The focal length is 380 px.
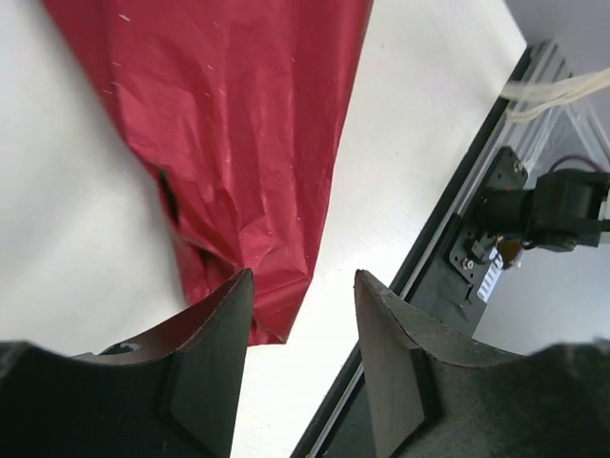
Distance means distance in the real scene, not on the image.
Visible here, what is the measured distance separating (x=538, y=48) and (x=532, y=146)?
6.62 inches

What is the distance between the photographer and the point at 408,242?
45.4cm

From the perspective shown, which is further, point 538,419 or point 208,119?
point 208,119

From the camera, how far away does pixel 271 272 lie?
31.0 centimetres

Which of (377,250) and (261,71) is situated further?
(377,250)

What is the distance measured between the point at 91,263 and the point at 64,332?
2.18 inches

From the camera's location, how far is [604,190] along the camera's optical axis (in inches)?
14.93

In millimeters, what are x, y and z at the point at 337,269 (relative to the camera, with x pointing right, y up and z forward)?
(36, -35, 404)

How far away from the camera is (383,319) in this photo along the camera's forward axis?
9.4cm

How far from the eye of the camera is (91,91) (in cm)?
28.2

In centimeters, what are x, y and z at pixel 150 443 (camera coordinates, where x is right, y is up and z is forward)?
(-2.6, -3.4, 6.1)

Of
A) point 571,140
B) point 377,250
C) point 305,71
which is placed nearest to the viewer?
point 305,71

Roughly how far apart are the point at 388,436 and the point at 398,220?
0.372 m

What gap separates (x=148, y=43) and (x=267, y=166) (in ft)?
0.372

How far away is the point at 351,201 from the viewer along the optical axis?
1.337ft

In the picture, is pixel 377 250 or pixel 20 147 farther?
pixel 377 250

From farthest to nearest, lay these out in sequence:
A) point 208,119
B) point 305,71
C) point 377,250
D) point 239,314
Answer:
1. point 377,250
2. point 305,71
3. point 208,119
4. point 239,314

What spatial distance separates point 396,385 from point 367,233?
0.346 m

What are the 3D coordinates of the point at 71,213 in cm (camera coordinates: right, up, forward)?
(-17.7, 1.9, 28.1)

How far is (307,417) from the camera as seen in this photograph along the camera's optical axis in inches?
15.64

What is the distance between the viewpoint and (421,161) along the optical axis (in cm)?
45.8

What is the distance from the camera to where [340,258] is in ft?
1.331

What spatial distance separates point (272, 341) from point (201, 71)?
242 millimetres
